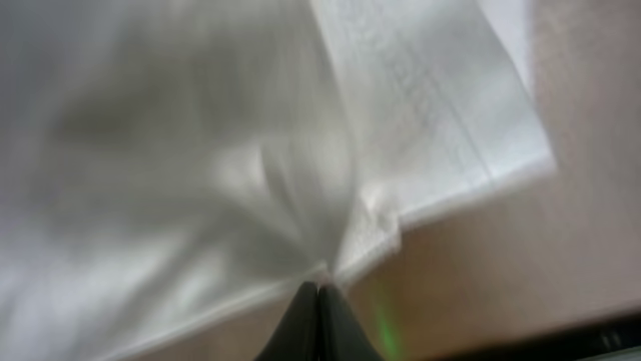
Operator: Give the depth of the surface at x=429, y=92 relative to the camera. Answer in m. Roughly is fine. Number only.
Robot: 0.08
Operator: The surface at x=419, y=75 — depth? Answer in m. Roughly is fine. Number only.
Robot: 0.08
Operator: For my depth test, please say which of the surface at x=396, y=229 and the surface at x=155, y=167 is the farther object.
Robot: surface at x=396, y=229
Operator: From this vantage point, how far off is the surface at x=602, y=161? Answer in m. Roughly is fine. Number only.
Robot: 0.10
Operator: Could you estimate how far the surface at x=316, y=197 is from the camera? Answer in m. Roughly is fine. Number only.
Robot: 0.10
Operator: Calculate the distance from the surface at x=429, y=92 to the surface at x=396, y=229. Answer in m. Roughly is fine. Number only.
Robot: 0.05
